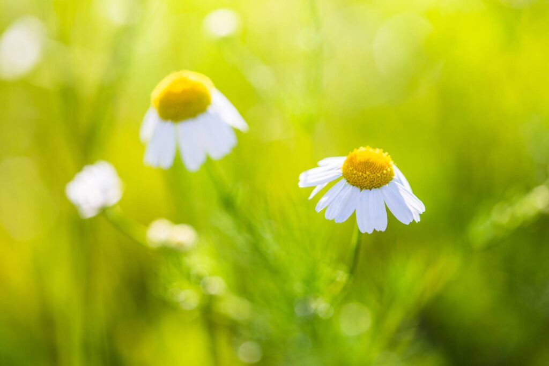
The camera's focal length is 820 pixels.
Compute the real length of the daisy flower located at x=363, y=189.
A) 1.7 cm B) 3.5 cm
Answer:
A)
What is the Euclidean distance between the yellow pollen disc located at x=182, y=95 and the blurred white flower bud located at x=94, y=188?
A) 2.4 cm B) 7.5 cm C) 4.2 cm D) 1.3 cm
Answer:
A)
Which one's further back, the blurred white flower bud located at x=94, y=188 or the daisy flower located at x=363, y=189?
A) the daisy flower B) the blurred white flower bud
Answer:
B)
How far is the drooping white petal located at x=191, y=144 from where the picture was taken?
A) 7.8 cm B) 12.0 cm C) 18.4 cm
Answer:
B)
